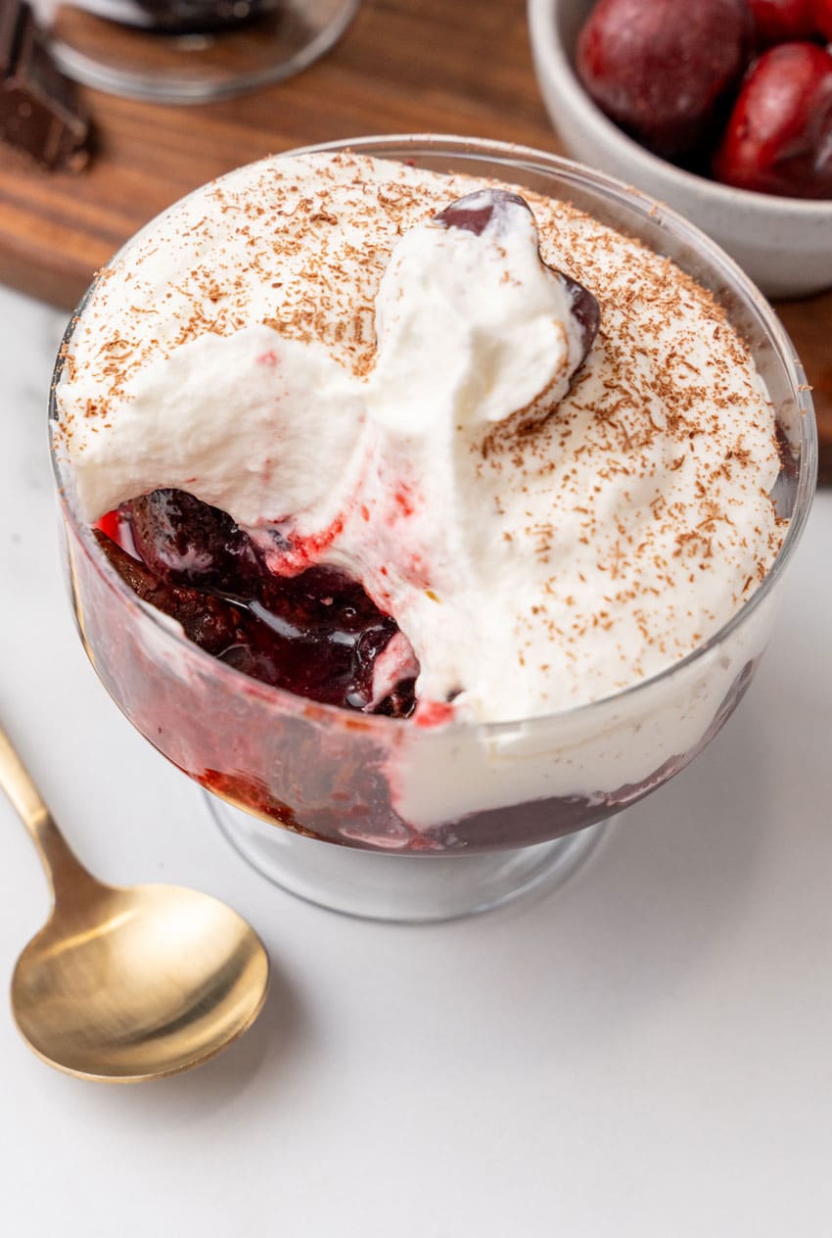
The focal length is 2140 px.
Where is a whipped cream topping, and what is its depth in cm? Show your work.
Position in the image: (439, 421)
Endpoints: (103, 282), (766, 559)
Span in pixels = sqrt((766 - 103)**2 + (559 - 282)**2) = 719 px
Real span ~ 9.5 cm
Depth = focal length * real span / span in pixels = 2140 * 9.5 / 719 = 28.3 cm
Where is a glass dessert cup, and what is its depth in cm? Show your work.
Position in the image: (453, 773)
Endpoints: (261, 872), (775, 321)
Span in pixels = sqrt((775 - 261)**2 + (872 - 321)**2) = 754 px
Real span ~ 10.0 cm
Depth = focal length * real span / span in pixels = 2140 * 10.0 / 754 = 28.4 cm
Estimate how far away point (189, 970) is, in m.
0.31
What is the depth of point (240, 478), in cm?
29.2
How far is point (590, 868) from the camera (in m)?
0.33
